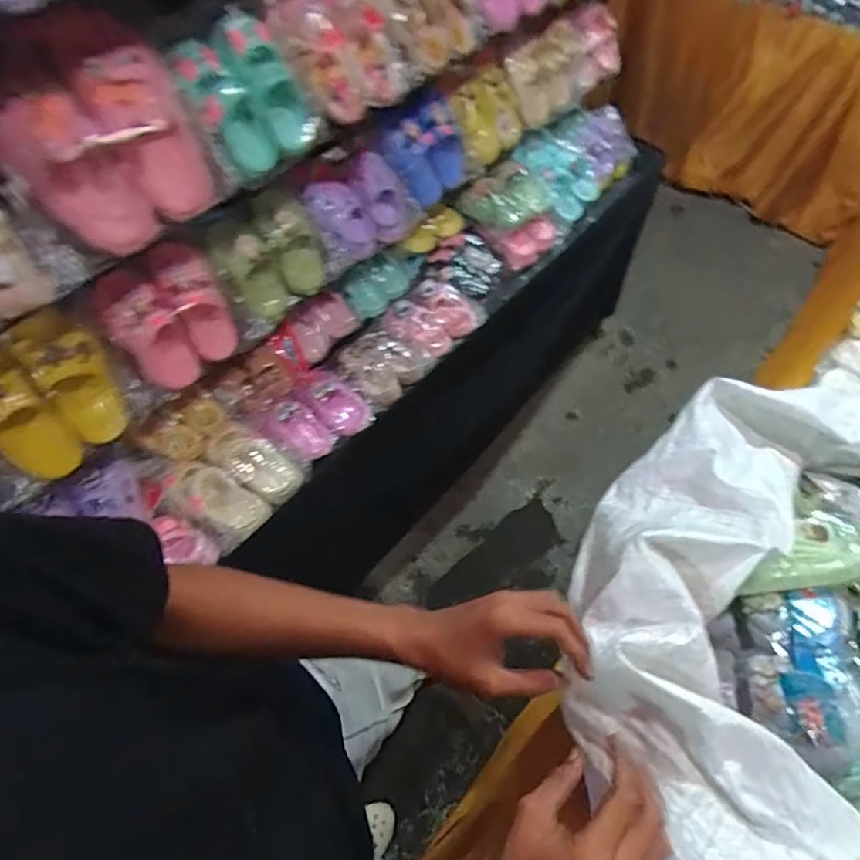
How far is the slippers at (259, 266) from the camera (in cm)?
88.9
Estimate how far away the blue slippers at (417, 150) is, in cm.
102.5
